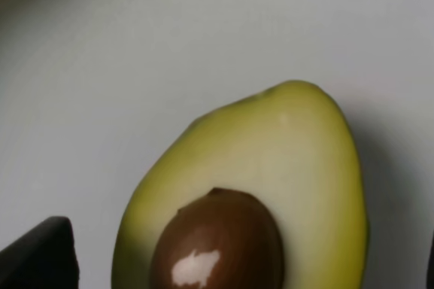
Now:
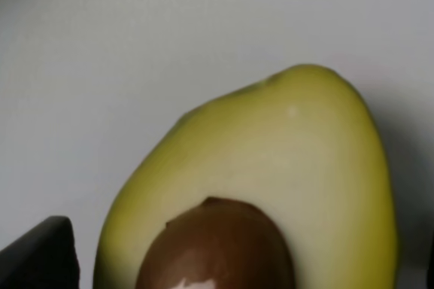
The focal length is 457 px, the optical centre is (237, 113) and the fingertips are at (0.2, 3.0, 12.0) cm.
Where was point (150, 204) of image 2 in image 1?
[164, 194]
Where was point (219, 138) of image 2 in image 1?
[223, 140]
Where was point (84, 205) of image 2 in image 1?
[100, 199]
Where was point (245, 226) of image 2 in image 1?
[244, 210]
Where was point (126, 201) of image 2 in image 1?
[144, 191]
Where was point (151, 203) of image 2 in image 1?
[165, 193]
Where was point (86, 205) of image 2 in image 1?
[101, 199]
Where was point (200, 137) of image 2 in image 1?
[208, 139]
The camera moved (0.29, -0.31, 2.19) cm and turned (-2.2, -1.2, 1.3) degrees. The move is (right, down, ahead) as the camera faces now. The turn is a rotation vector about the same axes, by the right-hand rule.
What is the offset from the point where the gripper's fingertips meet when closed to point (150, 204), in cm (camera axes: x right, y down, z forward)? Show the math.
In image 1: (164, 194)
Lens distortion: small
Corrected for the turn = (164, 194) rotated by (2.2, 1.2, -1.3) degrees = (176, 177)
Disparity in y = 177 - 204 = -27 px
Pixels from centre = 177 - 113 = 64 px
Depth = (focal length * move down - pixels from centre * move ahead) / disparity = (457 * (-0.31) - 64 * 2.19) / (-27) = (-141.67 - 140.16) / (-27) = -281.83 / (-27) = 10.4 cm
Right of the camera = (x - centre x) * depth / focal length = (150 - 237) * 10.4 / 457 = -2.0 cm
Down from the camera = (y - centre y) * depth / focal length = (204 - 113) * 10.4 / 457 = 2.1 cm
Offset = (right, down, depth) - fingertips = (-2.0, 2.1, 10.4) - (0.2, 3.0, 12.0) = (-2.2, -0.9, -1.6) cm
Between the fingers? maybe
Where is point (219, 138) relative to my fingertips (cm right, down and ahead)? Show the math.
In image 1: (223, 140)
Lens distortion: small
Corrected for the turn = (223, 140) rotated by (2.2, 1.2, -1.3) degrees = (233, 123)
Disparity in y = 123 - 138 = -15 px
Pixels from centre = 123 - 113 = 10 px
Depth = (focal length * move down - pixels from centre * move ahead) / disparity = (457 * (-0.31) - 10 * 2.19) / (-15) = (-141.67 - 21.9) / (-15) = -163.57 / (-15) = 10.9 cm
Right of the camera = (x - centre x) * depth / focal length = (219 - 237) * 10.9 / 457 = -0.4 cm
Down from the camera = (y - centre y) * depth / focal length = (138 - 113) * 10.9 / 457 = 0.6 cm
Offset = (right, down, depth) - fingertips = (-0.4, 0.6, 10.9) - (0.2, 3.0, 12.0) = (-0.6, -2.4, -1.1) cm
Between the fingers? no
